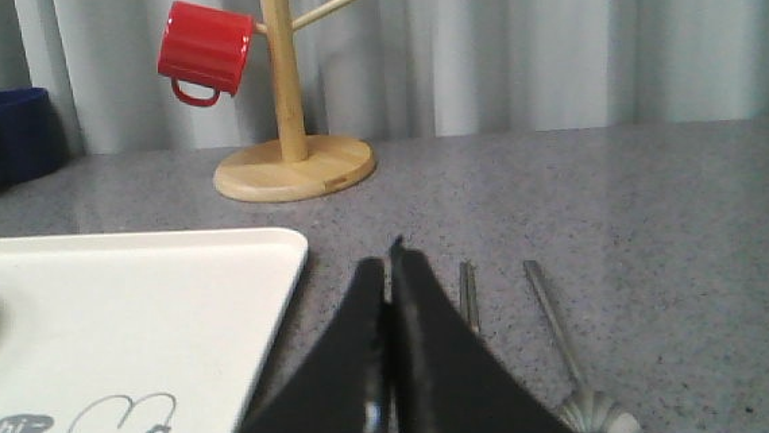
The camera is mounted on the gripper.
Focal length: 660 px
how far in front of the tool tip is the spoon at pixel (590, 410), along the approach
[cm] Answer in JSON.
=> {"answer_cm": 13.1}
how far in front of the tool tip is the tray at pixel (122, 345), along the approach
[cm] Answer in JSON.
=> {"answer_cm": 20.7}
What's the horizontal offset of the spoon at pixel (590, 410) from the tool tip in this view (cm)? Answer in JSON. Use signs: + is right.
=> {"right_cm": 8.7}
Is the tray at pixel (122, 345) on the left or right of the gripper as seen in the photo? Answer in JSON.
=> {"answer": "left"}
